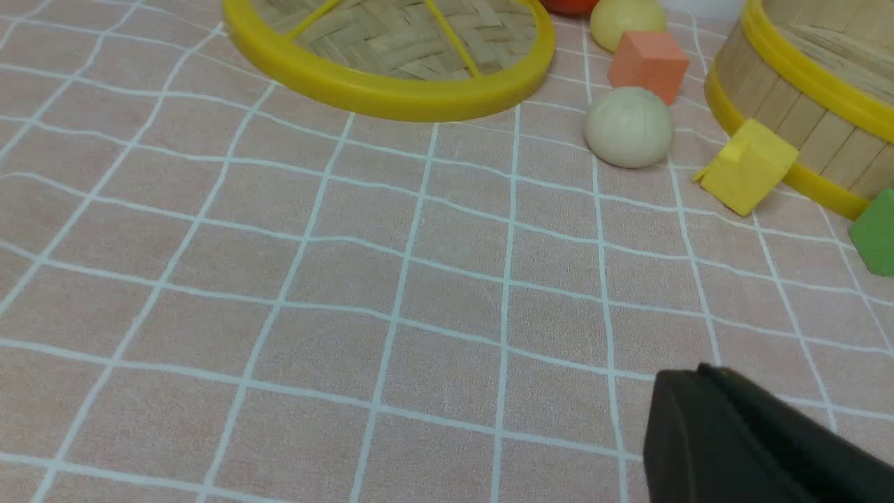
Input: If the salmon block located at (x=647, y=65) is towed to the left on screen, is it being pulled toward the flat lid?
Output: Yes
Input: If a cloth were dragged sideways across the view toward the right, which would be the final one it met, the flat lid or the yellow block located at (x=748, y=166)?
Output: The yellow block
Input: Suppose the yellow block located at (x=748, y=166) and a cup placed at the exact middle of the image trade positions. Which way does the yellow block located at (x=748, y=166) travel, left or right?
Output: Left
Input: In a top-to-bottom list of what's in the photo, would the yellow block located at (x=748, y=166) be placed after the salmon block located at (x=647, y=65)?
Output: Yes
